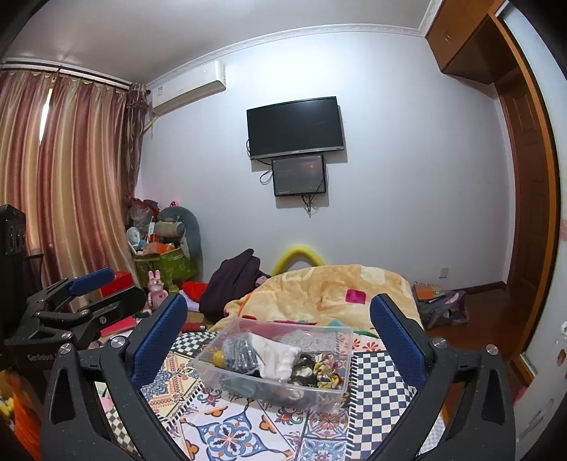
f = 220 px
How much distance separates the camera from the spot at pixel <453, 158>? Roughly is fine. Around 126 centimetres.
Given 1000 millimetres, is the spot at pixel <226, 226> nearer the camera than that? No.
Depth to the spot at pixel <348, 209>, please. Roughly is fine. Its depth is about 159 centimetres.
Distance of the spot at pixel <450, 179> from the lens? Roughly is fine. That's 131 centimetres.
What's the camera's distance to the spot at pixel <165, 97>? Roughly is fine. 166 centimetres from the camera.
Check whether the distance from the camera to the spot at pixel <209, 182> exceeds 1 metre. Yes.
